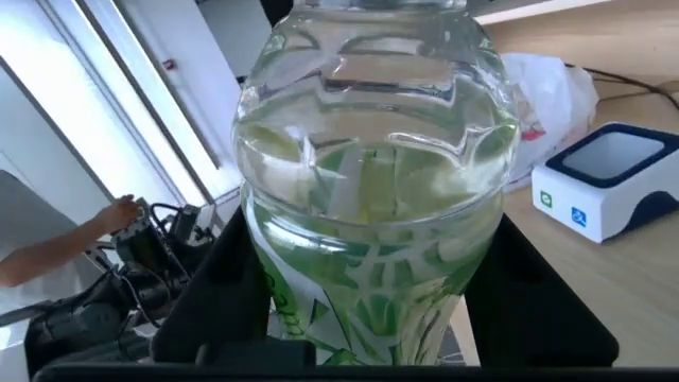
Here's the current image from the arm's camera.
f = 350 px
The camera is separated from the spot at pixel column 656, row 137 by 34 cm.
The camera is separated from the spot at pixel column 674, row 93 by 51 cm.
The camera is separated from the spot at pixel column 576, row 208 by 35 cm.
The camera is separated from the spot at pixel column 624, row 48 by 60 cm.
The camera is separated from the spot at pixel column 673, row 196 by 33 cm.
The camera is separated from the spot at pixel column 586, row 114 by 48 cm.
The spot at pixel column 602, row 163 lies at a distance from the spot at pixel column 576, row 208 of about 5 cm.
